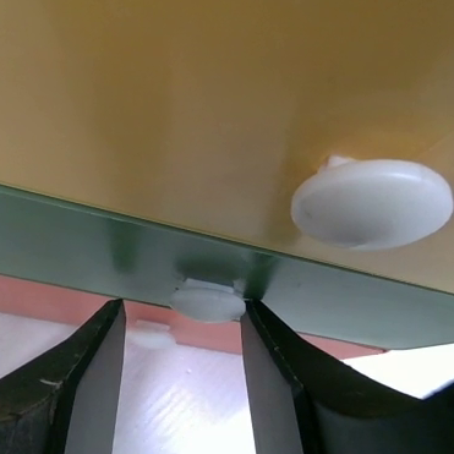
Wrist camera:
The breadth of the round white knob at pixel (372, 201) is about 2.2 cm.
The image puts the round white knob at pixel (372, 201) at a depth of 6.6 cm.
